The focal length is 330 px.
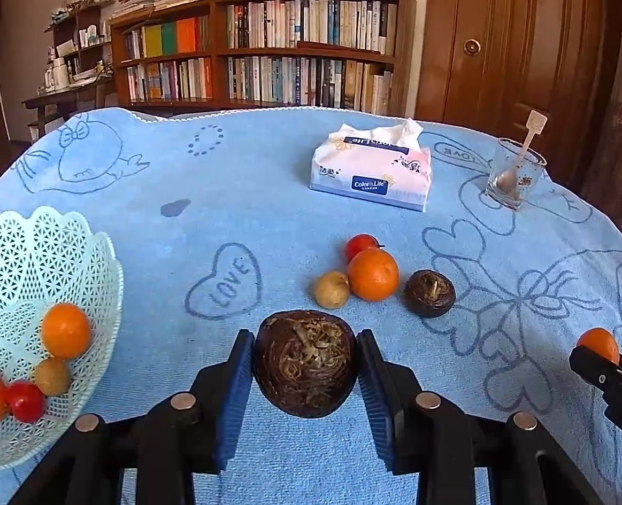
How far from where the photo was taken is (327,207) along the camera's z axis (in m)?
0.33

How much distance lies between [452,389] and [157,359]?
194 millimetres

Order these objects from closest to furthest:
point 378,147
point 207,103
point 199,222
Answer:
1. point 199,222
2. point 378,147
3. point 207,103

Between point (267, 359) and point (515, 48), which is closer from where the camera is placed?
point (267, 359)

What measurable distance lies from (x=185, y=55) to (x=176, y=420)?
1.73m

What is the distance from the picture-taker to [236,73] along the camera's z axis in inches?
52.33

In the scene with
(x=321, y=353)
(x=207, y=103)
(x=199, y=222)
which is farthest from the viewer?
(x=207, y=103)

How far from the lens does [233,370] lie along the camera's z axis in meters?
0.09

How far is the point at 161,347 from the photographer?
199 mm

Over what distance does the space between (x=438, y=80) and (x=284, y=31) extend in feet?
2.19

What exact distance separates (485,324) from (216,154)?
37.3cm

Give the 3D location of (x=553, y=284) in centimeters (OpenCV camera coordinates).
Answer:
(24.4, 3.0, 26.4)

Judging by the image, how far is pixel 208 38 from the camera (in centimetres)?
127.3

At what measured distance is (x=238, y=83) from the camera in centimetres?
135.6

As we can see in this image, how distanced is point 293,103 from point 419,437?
142.9cm

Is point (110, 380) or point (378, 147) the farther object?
point (378, 147)

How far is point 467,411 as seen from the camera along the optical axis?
0.573 ft

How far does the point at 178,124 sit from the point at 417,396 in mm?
513

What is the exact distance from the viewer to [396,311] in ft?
0.78

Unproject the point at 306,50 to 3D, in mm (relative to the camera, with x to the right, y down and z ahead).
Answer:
(-15, -794, 1120)

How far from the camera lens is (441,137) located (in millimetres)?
490

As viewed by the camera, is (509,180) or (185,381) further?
(509,180)

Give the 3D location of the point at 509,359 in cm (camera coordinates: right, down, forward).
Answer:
(14.8, 7.9, 20.3)
